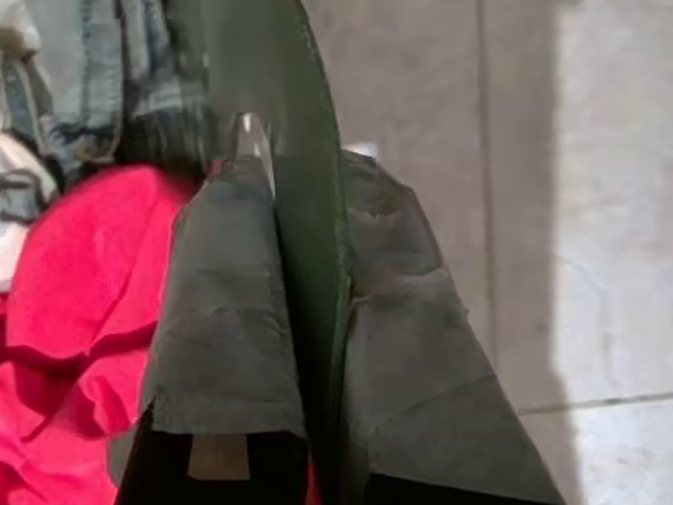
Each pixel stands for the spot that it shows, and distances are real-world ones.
direct distance the spot at pixel <530, 132>–the spot at pixel <495, 37> - 0.05 meters
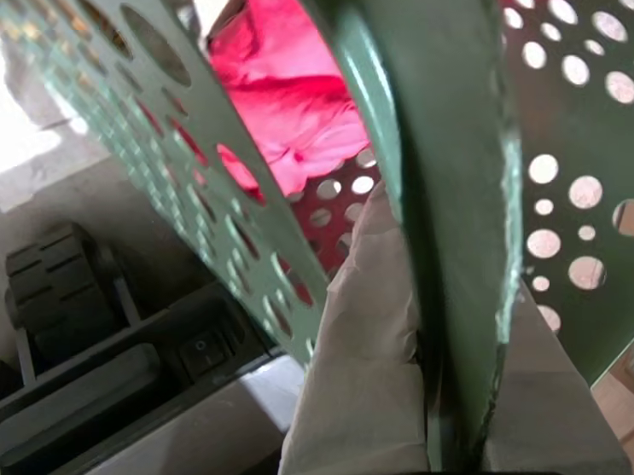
direct distance the spot at pixel <39, 367>–the spot at pixel <238, 441> - 0.15 meters
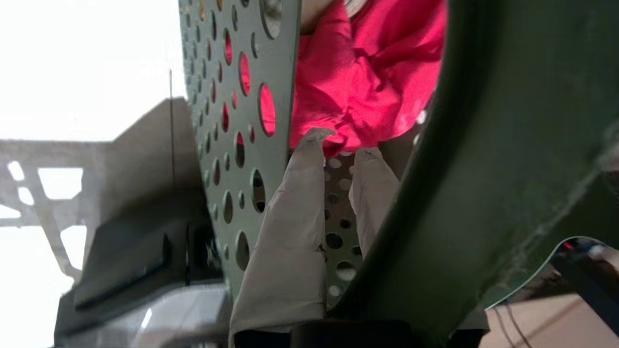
direct distance the spot at pixel <150, 244>–the spot at pixel <141, 285> - 0.04 meters
